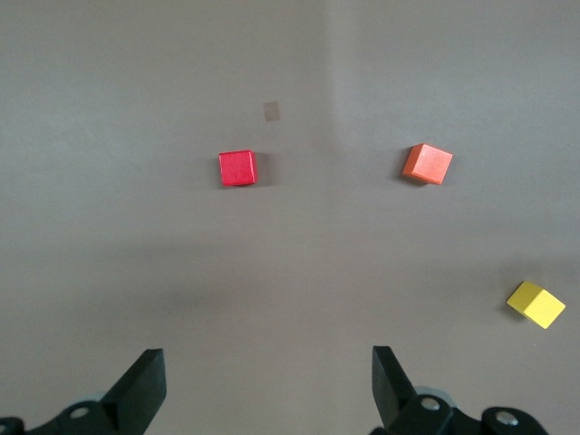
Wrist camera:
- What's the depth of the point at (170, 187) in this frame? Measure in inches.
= 22.7
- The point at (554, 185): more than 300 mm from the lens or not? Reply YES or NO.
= YES
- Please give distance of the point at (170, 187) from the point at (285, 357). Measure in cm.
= 35.3
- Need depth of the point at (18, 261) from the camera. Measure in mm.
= 590
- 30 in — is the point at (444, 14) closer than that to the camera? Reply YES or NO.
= YES
